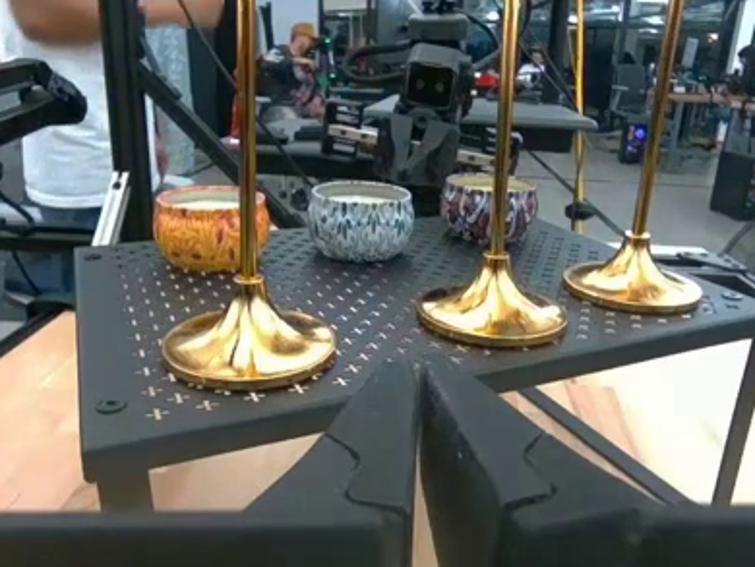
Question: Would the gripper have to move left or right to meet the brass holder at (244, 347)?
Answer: Left

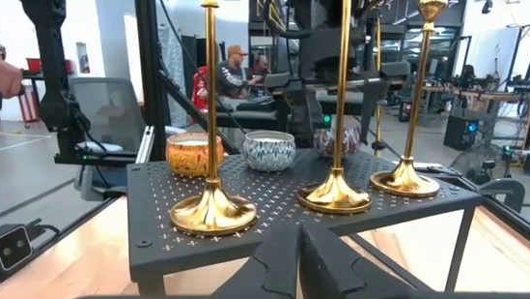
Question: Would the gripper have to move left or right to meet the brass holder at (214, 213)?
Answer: Left

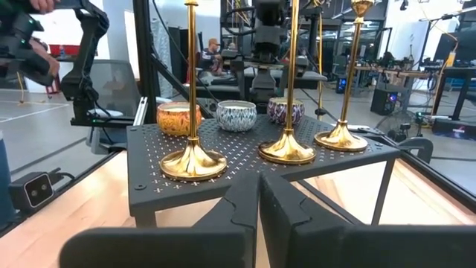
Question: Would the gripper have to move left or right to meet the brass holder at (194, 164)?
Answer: Left

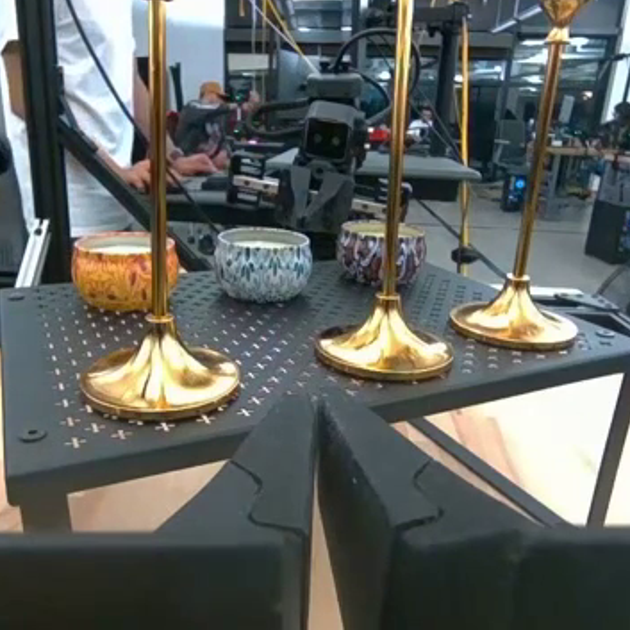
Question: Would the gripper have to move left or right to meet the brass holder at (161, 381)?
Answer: Left

